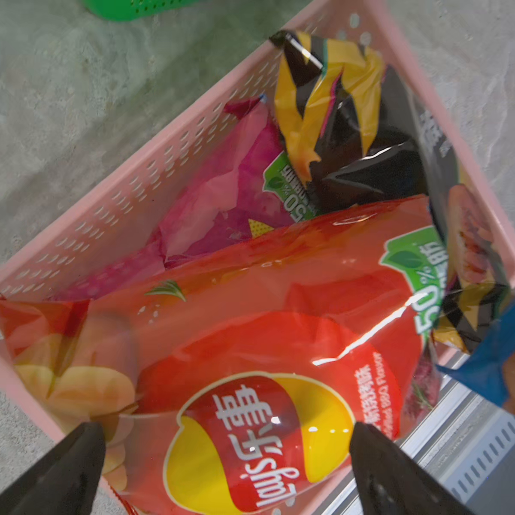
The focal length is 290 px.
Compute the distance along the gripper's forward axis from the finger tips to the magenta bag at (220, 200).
11.3 centimeters.
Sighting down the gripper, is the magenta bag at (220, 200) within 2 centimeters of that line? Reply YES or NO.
NO.
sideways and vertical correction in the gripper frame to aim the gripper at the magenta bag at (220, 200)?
0.6 centimeters left, 4.3 centimeters up.
